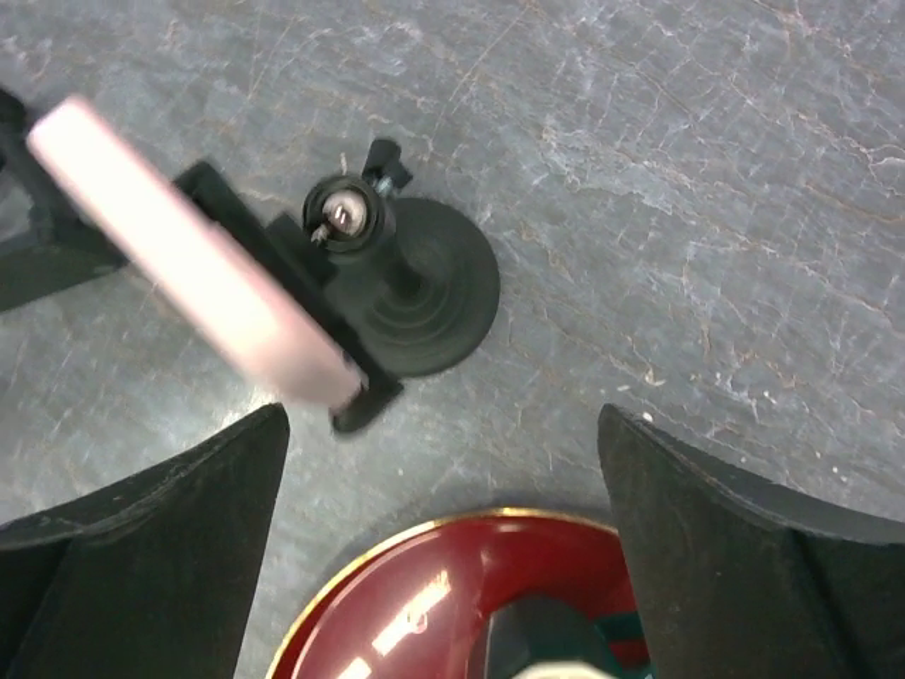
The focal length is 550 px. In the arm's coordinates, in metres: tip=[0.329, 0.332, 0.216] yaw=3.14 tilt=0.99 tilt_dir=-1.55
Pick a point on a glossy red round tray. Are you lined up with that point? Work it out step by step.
Glossy red round tray: pixel (403, 614)
Going straight down, the gripper lands at: (459, 413)
Error right in the image ≈ -0.035 m
Error up in the image ≈ -0.120 m
Image right, in the arm's axes = (cos(yaw), sin(yaw)) = (cos(3.14), sin(3.14)) = (-1.000, 0.002)
Image up, in the arm's axes = (-sin(yaw), cos(yaw)) = (-0.002, -1.000)
Move = error right × image right + error up × image up = -0.035 × (-1.000, 0.002) + (-0.120) × (-0.002, -1.000) = (0.035, 0.120) m
Target = tip + move = (0.329, 0.332) + (0.035, 0.120) = (0.364, 0.452) m
Distance to move = √(0.035² + 0.120²) = 0.125 m
Lined up (within 0.02 m)? 0.125 ≥ 0.02, so no
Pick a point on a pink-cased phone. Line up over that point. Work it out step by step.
Pink-cased phone: pixel (202, 269)
Going straight down, the gripper lands at: (459, 413)
Error right in the image ≈ -0.040 m
Error up in the image ≈ 0.027 m
Image right, in the arm's axes = (cos(yaw), sin(yaw)) = (cos(3.14), sin(3.14)) = (-1.000, 0.002)
Image up, in the arm's axes = (-sin(yaw), cos(yaw)) = (-0.002, -1.000)
Move = error right × image right + error up × image up = -0.040 × (-1.000, 0.002) + 0.027 × (-0.002, -1.000) = (0.040, -0.027) m
Target = tip + move = (0.329, 0.332) + (0.040, -0.027) = (0.369, 0.305) m
Distance to move = √(0.040² + (-0.027)²) = 0.048 m
Lined up before the move (within 0.02 m)? 0.048 ≥ 0.02, so no
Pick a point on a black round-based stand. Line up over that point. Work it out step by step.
Black round-based stand: pixel (416, 283)
Going straight down, the gripper lands at: (459, 413)
Error right in the image ≈ -0.024 m
Error up in the image ≈ 0.076 m
Image right, in the arm's axes = (cos(yaw), sin(yaw)) = (cos(3.14), sin(3.14)) = (-1.000, 0.002)
Image up, in the arm's axes = (-sin(yaw), cos(yaw)) = (-0.002, -1.000)
Move = error right × image right + error up × image up = -0.024 × (-1.000, 0.002) + 0.076 × (-0.002, -1.000) = (0.024, -0.076) m
Target = tip + move = (0.329, 0.332) + (0.024, -0.076) = (0.353, 0.256) m
Distance to move = √(0.024² + (-0.076)²) = 0.080 m
Lined up before the move (within 0.02 m)? 0.080 ≥ 0.02, so no
